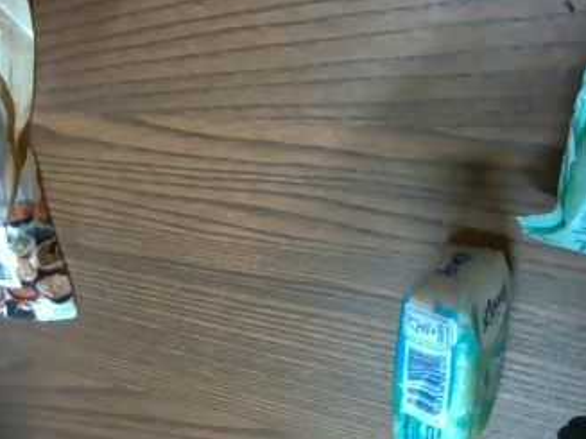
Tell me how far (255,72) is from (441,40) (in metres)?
0.075

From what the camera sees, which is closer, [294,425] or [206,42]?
[206,42]

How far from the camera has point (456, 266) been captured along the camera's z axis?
0.661 ft

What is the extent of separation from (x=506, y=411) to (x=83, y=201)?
0.743ft

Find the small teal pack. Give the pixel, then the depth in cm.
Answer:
(450, 359), 18.7 cm

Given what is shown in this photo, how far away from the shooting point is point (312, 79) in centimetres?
22.9

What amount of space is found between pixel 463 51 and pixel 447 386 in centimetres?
11.4

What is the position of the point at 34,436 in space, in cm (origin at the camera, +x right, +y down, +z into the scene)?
(-18.2, 15.3, 40.1)

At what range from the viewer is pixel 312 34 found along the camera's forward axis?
223mm

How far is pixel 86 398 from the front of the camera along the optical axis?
36.1 cm

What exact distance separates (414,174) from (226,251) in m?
0.098

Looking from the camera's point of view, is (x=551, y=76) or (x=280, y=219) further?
(x=280, y=219)

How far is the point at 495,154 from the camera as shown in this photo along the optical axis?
8.31 inches

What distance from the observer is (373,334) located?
10.18 inches

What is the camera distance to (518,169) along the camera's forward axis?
209 millimetres

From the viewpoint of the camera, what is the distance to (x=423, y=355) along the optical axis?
192 millimetres

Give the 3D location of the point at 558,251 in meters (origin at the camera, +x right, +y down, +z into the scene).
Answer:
(0.097, 0.012, 0.214)

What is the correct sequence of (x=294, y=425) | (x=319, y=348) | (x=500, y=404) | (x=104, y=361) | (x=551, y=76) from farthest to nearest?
(x=104, y=361)
(x=294, y=425)
(x=319, y=348)
(x=500, y=404)
(x=551, y=76)
